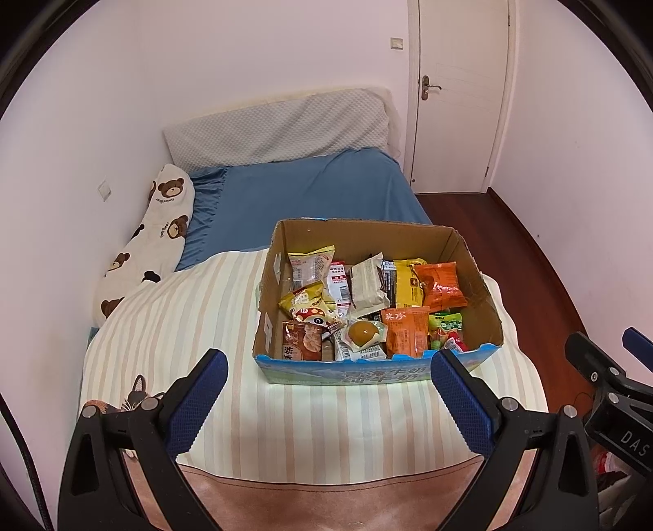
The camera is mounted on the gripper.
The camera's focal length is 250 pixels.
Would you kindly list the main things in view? There is a bed with bedding and a pillow, an open cardboard box of assorted packets, a door, a wooden floor, and black gripper arms with blue pads.
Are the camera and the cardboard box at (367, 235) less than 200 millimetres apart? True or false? false
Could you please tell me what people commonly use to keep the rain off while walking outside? An umbrella
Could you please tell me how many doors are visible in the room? One door
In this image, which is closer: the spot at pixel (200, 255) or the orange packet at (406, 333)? the orange packet at (406, 333)
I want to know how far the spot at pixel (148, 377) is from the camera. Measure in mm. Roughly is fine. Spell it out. three hundred thirty-five millimetres
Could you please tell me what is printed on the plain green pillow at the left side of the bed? The pillow is actually cream-coloured rather than plain green, and it has brown bear faces on it.
